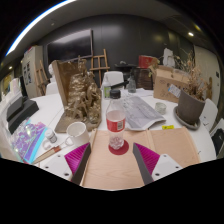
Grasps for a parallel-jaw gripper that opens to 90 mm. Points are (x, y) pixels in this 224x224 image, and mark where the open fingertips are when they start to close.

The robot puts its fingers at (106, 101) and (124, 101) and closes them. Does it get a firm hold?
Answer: Yes

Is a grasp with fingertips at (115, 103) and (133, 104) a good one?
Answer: No

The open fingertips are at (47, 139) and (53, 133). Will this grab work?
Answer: No

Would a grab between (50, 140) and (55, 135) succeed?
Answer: No

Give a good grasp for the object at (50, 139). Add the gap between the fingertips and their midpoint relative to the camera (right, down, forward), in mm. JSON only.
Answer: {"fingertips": [[45, 140], [55, 132]], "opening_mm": 79, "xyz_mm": [-328, 133, 364]}

